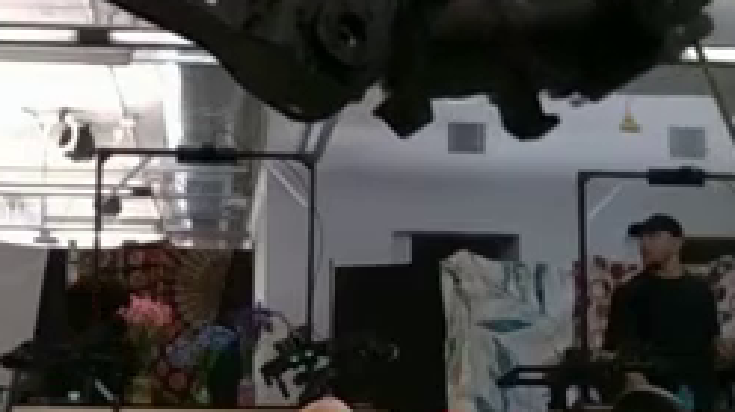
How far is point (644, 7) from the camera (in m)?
0.495
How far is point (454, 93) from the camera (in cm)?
53.7
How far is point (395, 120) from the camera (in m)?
0.533
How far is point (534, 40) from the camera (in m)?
0.526
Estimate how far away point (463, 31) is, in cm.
51.5
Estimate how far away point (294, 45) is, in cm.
48.3
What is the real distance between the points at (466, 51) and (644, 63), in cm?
11.1
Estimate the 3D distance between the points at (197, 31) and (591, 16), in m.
0.220
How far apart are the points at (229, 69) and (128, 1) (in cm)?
6.5
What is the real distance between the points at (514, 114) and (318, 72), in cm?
19.4
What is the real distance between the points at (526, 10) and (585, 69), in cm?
5.0
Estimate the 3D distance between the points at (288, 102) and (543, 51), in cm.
14.3
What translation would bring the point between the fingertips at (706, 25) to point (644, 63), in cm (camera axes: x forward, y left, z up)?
-4.2, 5.6, -3.4
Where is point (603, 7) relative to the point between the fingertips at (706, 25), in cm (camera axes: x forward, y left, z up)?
-5.3, 8.3, -0.5
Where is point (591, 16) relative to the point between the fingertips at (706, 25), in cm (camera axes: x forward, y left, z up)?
-5.3, 9.0, -1.0
